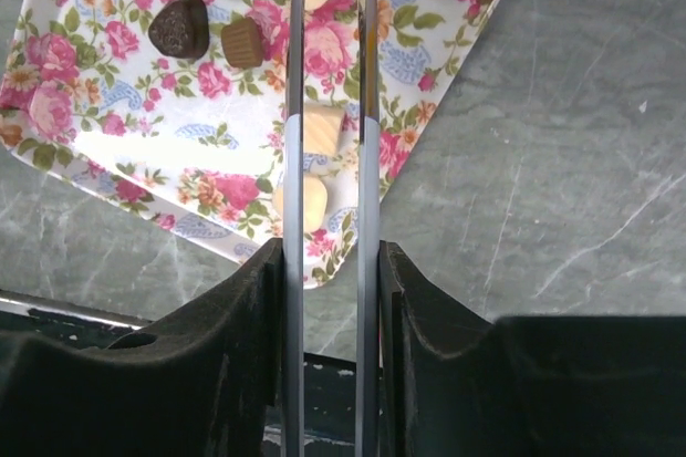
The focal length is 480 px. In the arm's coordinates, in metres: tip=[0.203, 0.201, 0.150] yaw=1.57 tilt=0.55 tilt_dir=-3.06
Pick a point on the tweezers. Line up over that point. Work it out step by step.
Tweezers: pixel (294, 271)
Where the gripper would land: (357, 146)
Error right in the picture ≈ -0.009 m
Error up in the picture ≈ 0.004 m
Picture right, in the arm's axes = (cos(yaw), sin(yaw)) = (cos(1.57), sin(1.57)) = (0.001, 1.000)
Picture up, in the arm's axes = (-sin(yaw), cos(yaw)) = (-1.000, 0.001)
Move = error right × picture right + error up × picture up = -0.009 × (0.001, 1.000) + 0.004 × (-1.000, 0.001) = (-0.004, -0.009) m
Goal = tip + move = (0.203, 0.201) + (-0.004, -0.009) = (0.199, 0.192) m
Distance to move = √((-0.004)² + (-0.009)²) = 0.010 m
Lined up already (within 0.02 m)? 0.010 < 0.02, so yes
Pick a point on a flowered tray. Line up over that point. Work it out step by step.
Flowered tray: pixel (92, 85)
Where the gripper would land: (357, 146)
Error right in the picture ≈ -0.150 m
Error up in the picture ≈ 0.036 m
Picture right, in the arm's axes = (cos(yaw), sin(yaw)) = (cos(1.57), sin(1.57)) = (0.001, 1.000)
Picture up, in the arm's axes = (-sin(yaw), cos(yaw)) = (-1.000, 0.001)
Move = error right × picture right + error up × picture up = -0.150 × (0.001, 1.000) + 0.036 × (-1.000, 0.001) = (-0.036, -0.150) m
Goal = tip + move = (0.203, 0.201) + (-0.036, -0.150) = (0.167, 0.051) m
Distance to move = √((-0.036)² + (-0.150)²) = 0.154 m
Lined up already (within 0.02 m)? 0.154 ≥ 0.02, so no
